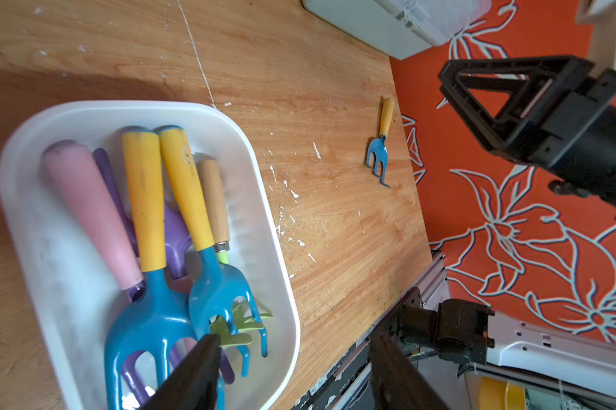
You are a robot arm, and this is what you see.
What size is the yellow handle near 142,146 along its longest edge (metres)? Answer: 0.099
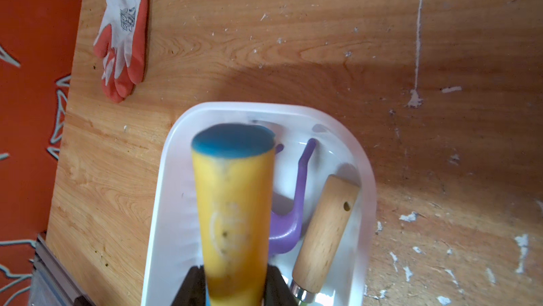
What size is the wooden handle near 332,214 along its longest edge (metres)? Answer: 0.079
